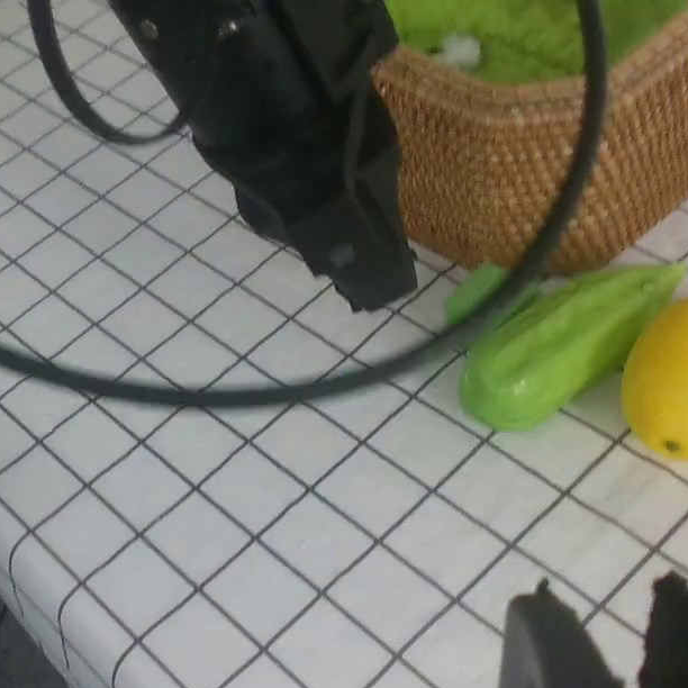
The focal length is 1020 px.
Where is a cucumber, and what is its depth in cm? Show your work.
Pixel: (563, 341)
Endpoints: (468, 411), (675, 264)
Apparent size = sqrt((675 - 468)**2 + (411 - 264)**2) = 254 px
Actual size ~ 12.8 cm
Distance from the camera = focal length * actual size / apparent size = 1020 * 12.8 / 254 = 51.4 cm
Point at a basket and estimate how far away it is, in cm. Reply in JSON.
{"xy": [488, 133], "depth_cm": 50.0}
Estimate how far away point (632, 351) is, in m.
0.518
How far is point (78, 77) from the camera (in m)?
0.815
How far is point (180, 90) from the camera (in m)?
0.289
